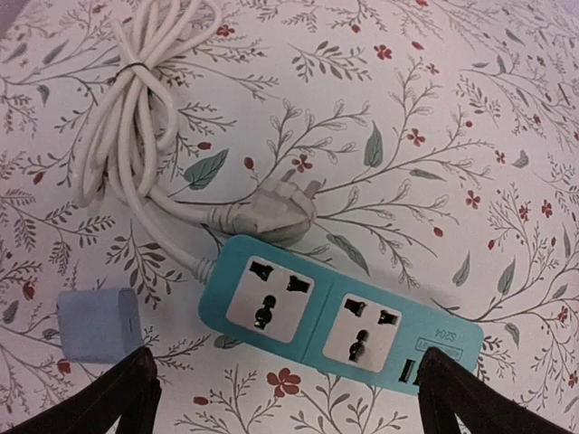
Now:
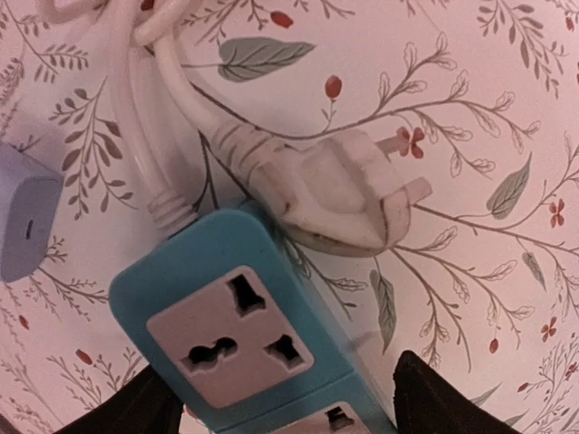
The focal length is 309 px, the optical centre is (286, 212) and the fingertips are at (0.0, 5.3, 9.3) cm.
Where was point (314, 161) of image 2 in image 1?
[256, 202]
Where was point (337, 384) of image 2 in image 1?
[335, 286]
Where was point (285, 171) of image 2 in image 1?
[247, 213]
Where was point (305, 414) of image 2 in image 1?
[334, 315]
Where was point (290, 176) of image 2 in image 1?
[250, 213]
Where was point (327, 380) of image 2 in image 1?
[328, 287]
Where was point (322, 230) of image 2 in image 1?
[276, 226]
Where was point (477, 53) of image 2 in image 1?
[308, 95]
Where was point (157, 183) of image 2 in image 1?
[192, 259]
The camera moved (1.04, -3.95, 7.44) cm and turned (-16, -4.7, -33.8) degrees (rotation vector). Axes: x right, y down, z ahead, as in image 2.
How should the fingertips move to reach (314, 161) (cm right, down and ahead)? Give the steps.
In image 1: (256, 202)
Lens distortion: small
With the camera's turn undone = (256, 202) rotated by (16, 4.7, 33.8) degrees = (316, 109)
Parallax in y = 109 - 161 = -52 px
Pixels from centre = 109 - 212 = -103 px
Depth = (focal length · move down - pixels from centre · move ahead) / parallax = (309 · (-3.95) - (-103) · 7.44) / (-52) = (-1220.55 - (-766.32)) / (-52) = -454.23 / (-52) = 8.7 cm
Right of the camera = (x - centre x) · depth / focal length = (314 - 286) · 8.7 / 309 = 0.8 cm
Down from the camera = (y - centre y) · depth / focal length = (161 - 212) · 8.7 / 309 = -1.4 cm
From the fingertips = (right, down, depth) - fingertips = (0.8, -1.4, 8.7) - (0.0, 5.3, 9.3) = (0.8, -6.7, -0.6) cm
Between the fingers? no
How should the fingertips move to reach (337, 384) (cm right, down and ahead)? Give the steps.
In image 1: (335, 286)
Lens distortion: too large to triangulate
Depth by eye ≈ 7.5 cm
Right of the camera ≈ 1.4 cm
Down from the camera ≈ 4.8 cm
From the fingertips = (right, down, depth) - fingertips = (1.4, 4.8, 7.5) - (0.0, 5.3, 9.3) = (1.4, -0.5, -1.8) cm
Between the fingers? maybe
